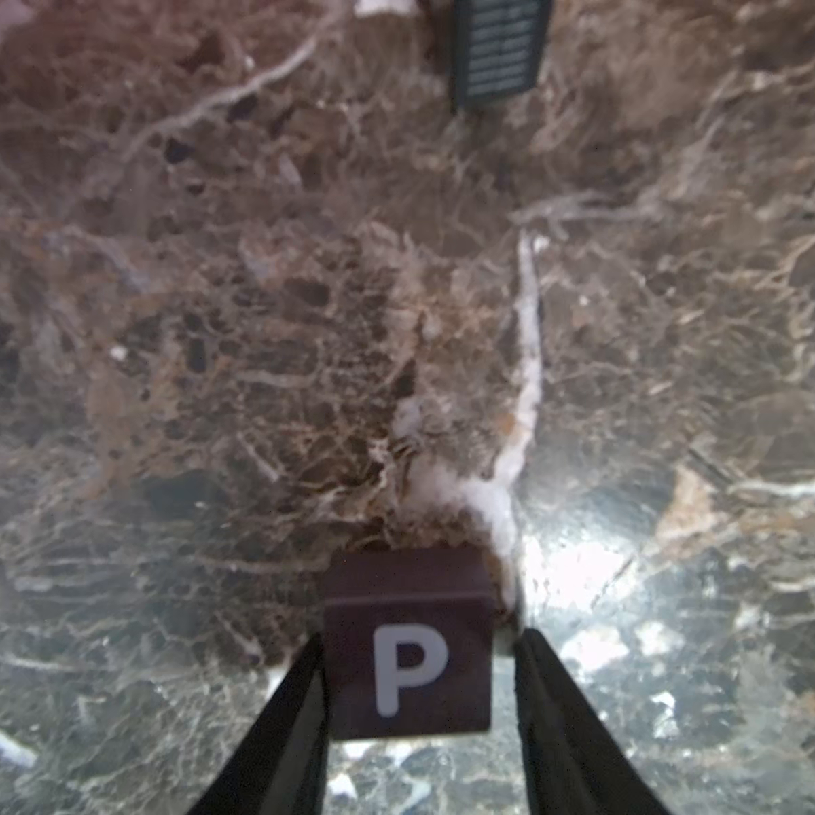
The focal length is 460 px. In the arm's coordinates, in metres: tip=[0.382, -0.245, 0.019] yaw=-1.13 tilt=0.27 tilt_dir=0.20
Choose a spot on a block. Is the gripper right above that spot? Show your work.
Block: at (409, 604)
Where the gripper would land: (424, 655)
Error right in the image ~ -0.004 m
Error up in the image ~ 0.020 m
Image right, in the arm's axes = (cos(yaw), sin(yaw)) = (cos(-1.13), sin(-1.13)) = (0.427, -0.904)
Image up, in the arm's axes = (-sin(yaw), cos(yaw)) = (0.904, 0.427)
Move = error right * image right + error up * image up = -0.004 * (0.427, -0.904) + 0.020 * (0.904, 0.427) = (0.016, 0.012) m
Target = tip + move = (0.382, -0.245) + (0.016, 0.012) = (0.398, -0.233) m
Length of the move = sqrt(0.016**2 + 0.012**2) = 0.02000 m
Lined up (within 0.02 m)? 0.02000 >= 0.02, so no
